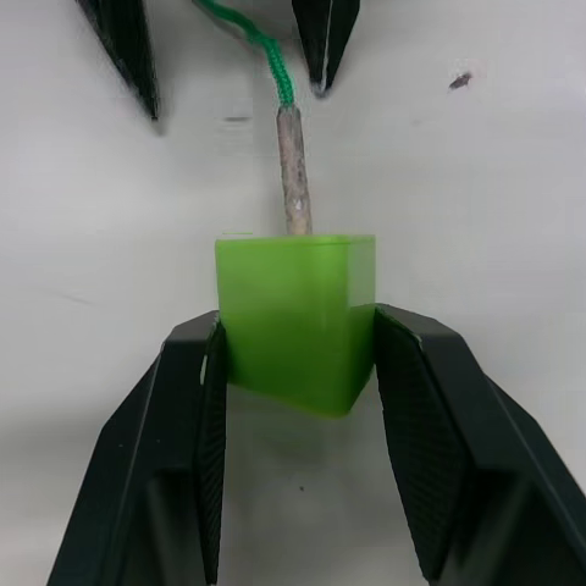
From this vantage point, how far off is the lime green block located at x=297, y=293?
0.08 metres.
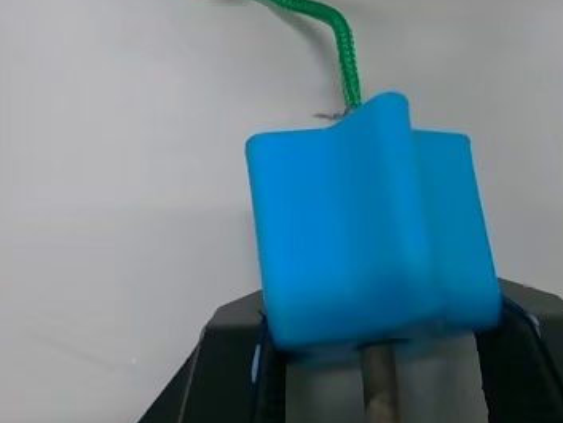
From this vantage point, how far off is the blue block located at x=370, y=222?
0.08 metres.
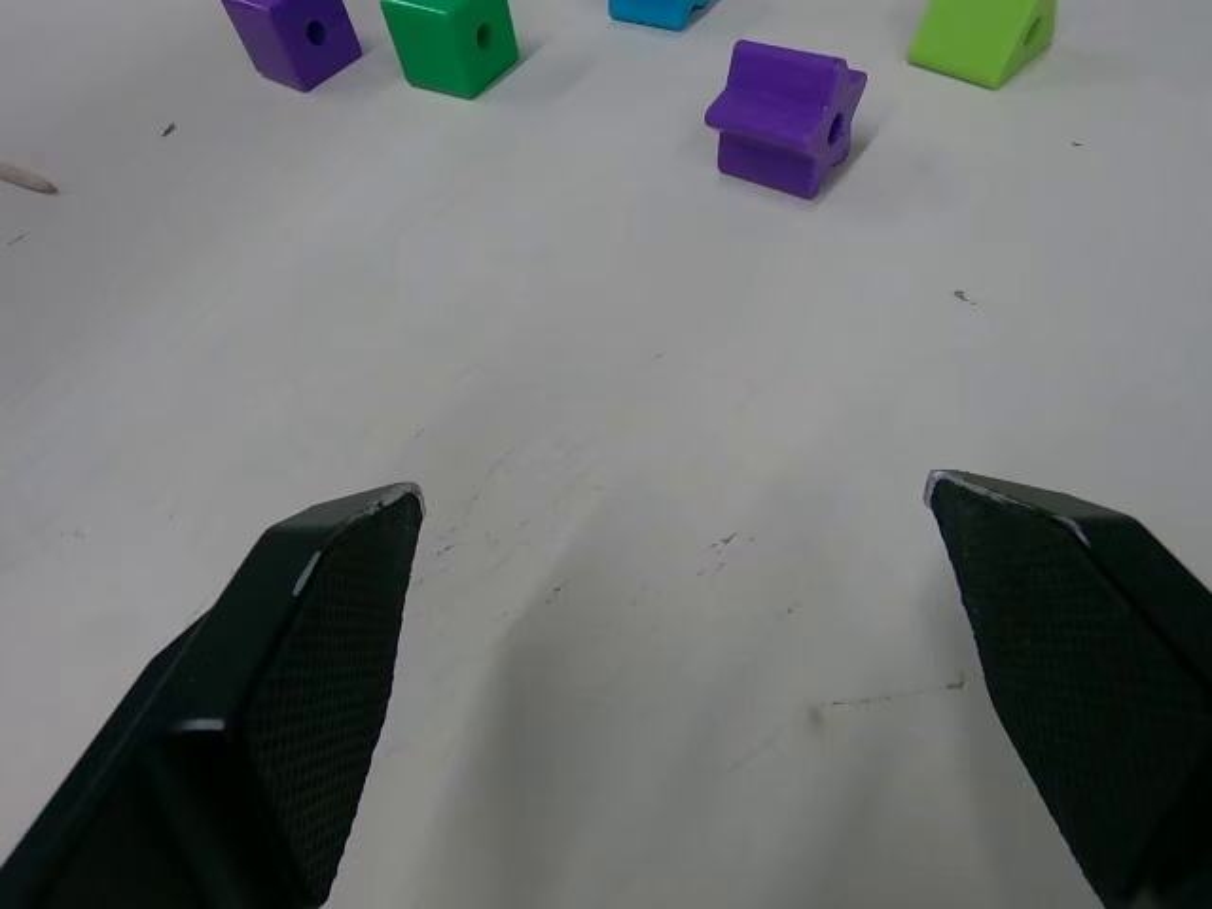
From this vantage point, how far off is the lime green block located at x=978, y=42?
0.20 metres.
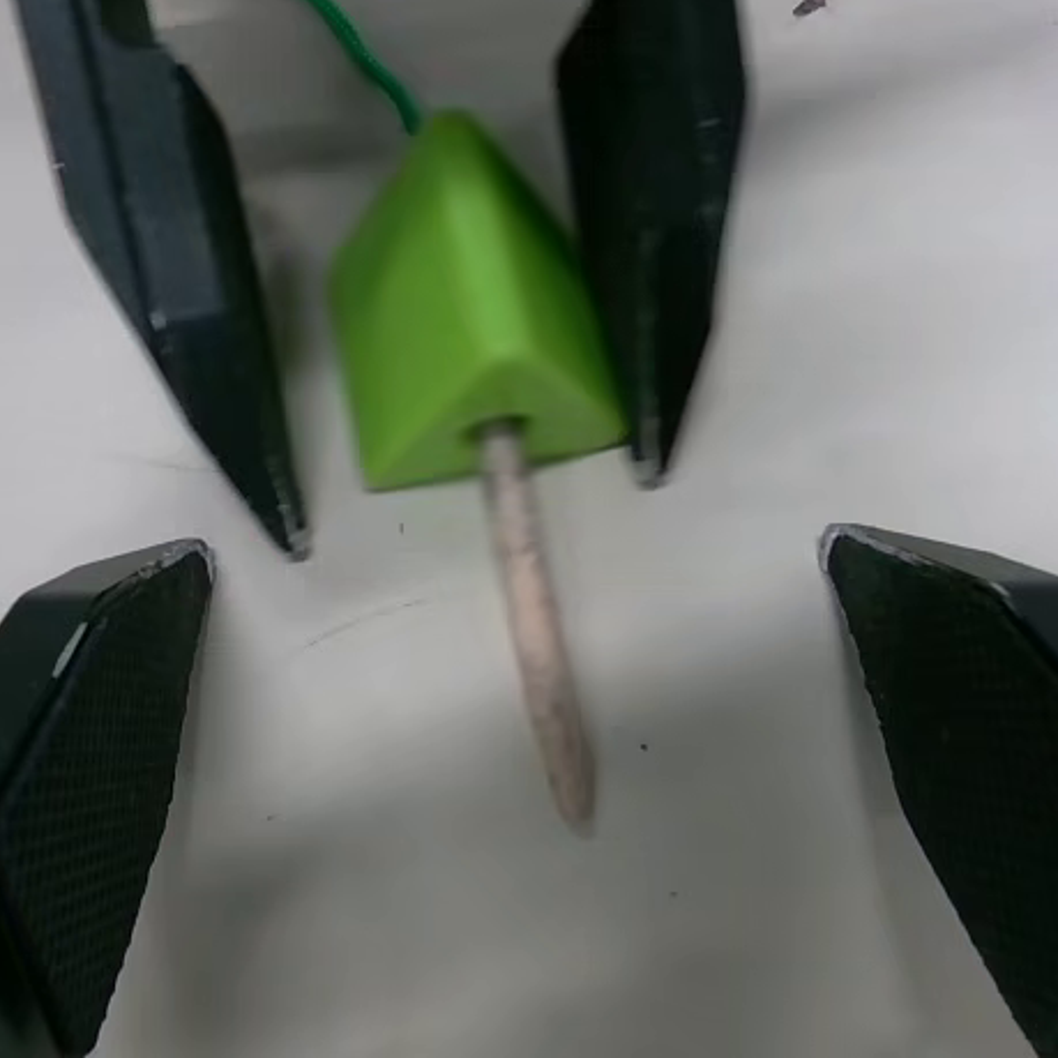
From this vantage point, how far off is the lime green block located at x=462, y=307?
0.09 metres.
